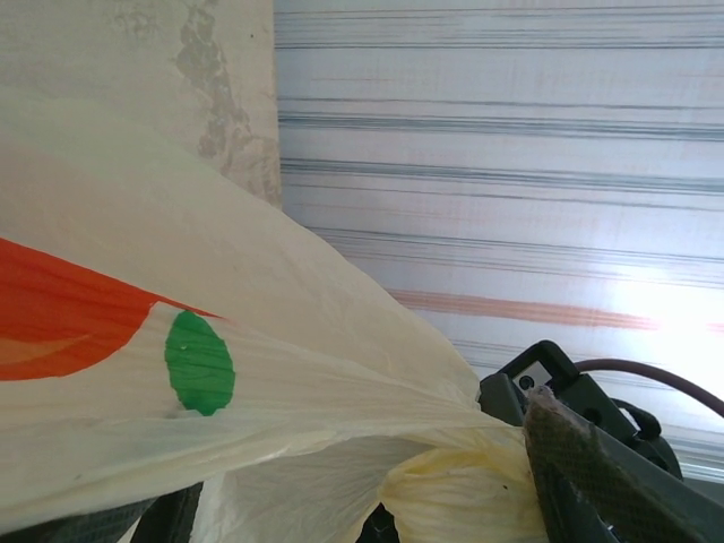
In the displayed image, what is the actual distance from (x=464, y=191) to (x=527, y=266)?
0.164 meters

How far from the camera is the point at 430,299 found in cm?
77.9

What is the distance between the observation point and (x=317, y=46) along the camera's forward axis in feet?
2.163

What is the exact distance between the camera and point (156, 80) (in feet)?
1.261

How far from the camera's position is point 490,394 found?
0.162 m

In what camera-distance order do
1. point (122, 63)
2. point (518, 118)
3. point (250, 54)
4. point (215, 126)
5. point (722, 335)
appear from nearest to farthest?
1. point (122, 63)
2. point (215, 126)
3. point (250, 54)
4. point (518, 118)
5. point (722, 335)

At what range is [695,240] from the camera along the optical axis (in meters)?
0.657

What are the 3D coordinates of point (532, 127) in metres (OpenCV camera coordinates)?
(0.256, -0.207, 0.643)

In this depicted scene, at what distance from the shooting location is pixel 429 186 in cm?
70.4

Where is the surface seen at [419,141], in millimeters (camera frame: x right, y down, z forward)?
(95, -196, 683)

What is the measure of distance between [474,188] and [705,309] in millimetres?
415

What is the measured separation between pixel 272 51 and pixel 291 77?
76 mm

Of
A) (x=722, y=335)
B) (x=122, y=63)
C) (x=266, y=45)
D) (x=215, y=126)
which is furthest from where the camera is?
(x=722, y=335)

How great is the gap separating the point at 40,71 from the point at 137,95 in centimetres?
9.0

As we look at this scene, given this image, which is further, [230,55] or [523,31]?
[523,31]

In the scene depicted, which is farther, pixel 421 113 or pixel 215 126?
pixel 421 113

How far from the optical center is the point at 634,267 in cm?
69.0

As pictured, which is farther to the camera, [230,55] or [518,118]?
[518,118]

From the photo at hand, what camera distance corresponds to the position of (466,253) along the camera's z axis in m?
0.734

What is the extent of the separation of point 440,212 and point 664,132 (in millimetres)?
329

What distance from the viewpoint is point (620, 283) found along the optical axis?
0.703 m

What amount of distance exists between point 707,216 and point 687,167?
0.082 meters

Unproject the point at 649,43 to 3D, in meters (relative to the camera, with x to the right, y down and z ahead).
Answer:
(0.387, -0.298, 0.577)
